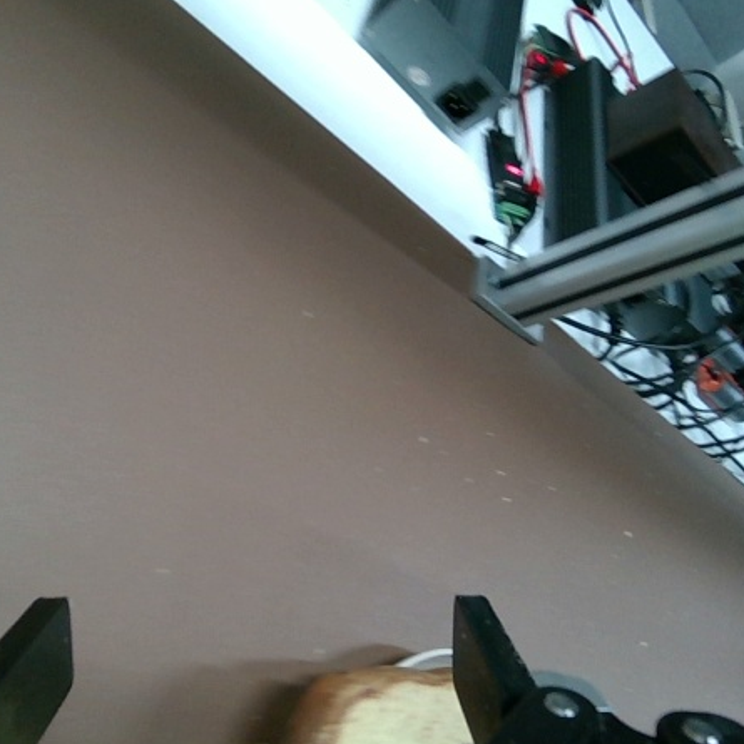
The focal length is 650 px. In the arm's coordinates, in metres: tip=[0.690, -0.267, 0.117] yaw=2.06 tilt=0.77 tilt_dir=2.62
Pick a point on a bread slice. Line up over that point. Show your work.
Bread slice: at (387, 713)
Going straight down, the gripper lands at: (81, 593)
Offset right in the image ≈ 0.115 m
Offset up in the image ≈ -0.052 m
Image right, in the arm's axes = (cos(yaw), sin(yaw)) = (cos(2.06), sin(2.06)) = (-0.470, 0.883)
Image up, in the arm's axes = (-sin(yaw), cos(yaw)) = (-0.883, -0.470)
Move = offset right × image right + offset up × image up = 0.115 × (-0.470, 0.883) + (-0.052) × (-0.883, -0.470) = (-0.008, 0.126) m
New position = tip + move = (0.690, -0.267) + (-0.008, 0.126) = (0.682, -0.141) m
Length of the move = √((-0.008)² + 0.126²) = 0.126 m
Lined up to begin with (within 0.02 m)? 0.126 ≥ 0.02, so no
